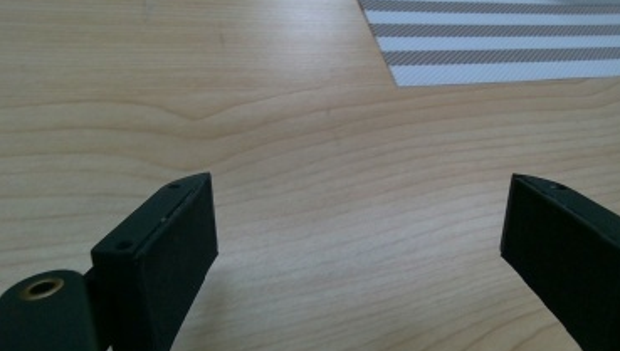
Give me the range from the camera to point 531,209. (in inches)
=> 3.2 in
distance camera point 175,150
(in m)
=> 0.145 m
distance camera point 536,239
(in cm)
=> 8.1 cm
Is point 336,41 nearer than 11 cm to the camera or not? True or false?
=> false
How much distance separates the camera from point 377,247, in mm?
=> 134 mm
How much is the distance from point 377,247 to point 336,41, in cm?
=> 11.4 cm
